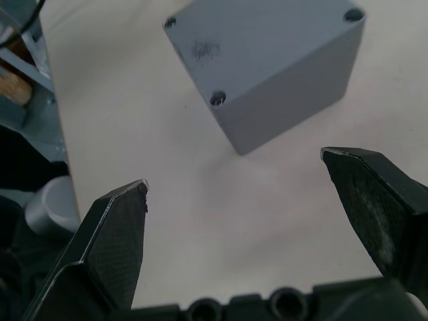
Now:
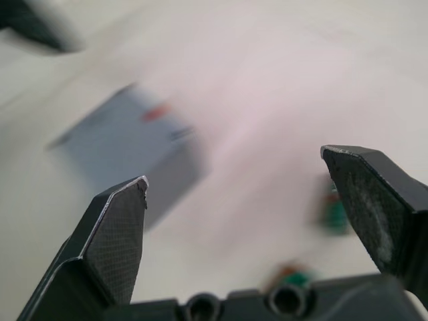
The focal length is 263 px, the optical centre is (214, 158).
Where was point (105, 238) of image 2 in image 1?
on the gripper
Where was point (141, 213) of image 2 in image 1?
on the gripper
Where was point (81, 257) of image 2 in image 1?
on the gripper
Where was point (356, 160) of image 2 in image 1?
on the gripper
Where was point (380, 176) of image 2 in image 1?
on the gripper
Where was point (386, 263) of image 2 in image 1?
on the gripper
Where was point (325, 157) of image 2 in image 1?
on the gripper
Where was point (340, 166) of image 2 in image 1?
on the gripper
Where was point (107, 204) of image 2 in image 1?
on the gripper
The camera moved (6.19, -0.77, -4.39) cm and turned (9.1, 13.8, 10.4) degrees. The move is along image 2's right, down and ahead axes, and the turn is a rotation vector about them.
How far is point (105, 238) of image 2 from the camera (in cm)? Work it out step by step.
Match in image 1: it moves with the camera, so can't triangulate
Estimated depth: about 6.7 cm
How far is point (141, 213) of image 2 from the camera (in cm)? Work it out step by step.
Match in image 1: it moves with the camera, so can't triangulate
Estimated depth: about 9.6 cm
